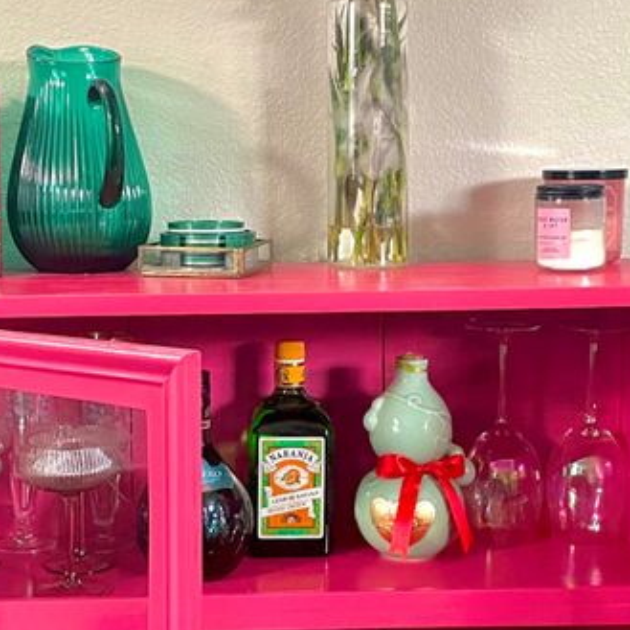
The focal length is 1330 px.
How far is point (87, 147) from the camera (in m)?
1.533
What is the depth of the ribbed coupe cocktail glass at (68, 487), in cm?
138.5
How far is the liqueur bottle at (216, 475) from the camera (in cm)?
146.6
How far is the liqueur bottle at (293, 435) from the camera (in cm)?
152.5
